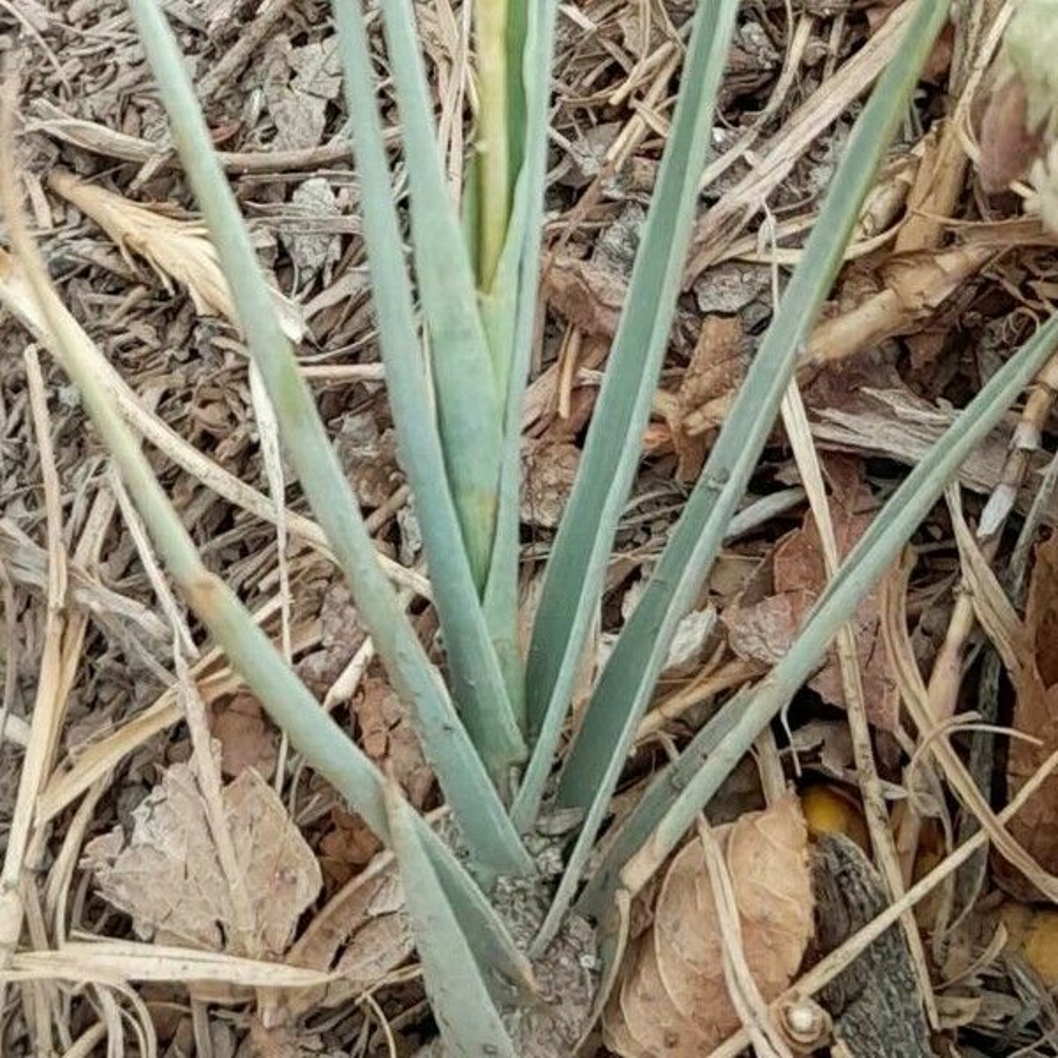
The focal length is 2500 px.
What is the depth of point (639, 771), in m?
0.525
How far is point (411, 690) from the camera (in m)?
0.435
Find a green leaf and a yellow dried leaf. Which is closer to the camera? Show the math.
Green leaf: pixel (443, 949), depth ≈ 42.8 cm
Yellow dried leaf: pixel (168, 249), depth ≈ 59.2 cm
Comparison: 42.8 < 59.2
Answer: green leaf
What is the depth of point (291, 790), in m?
0.533
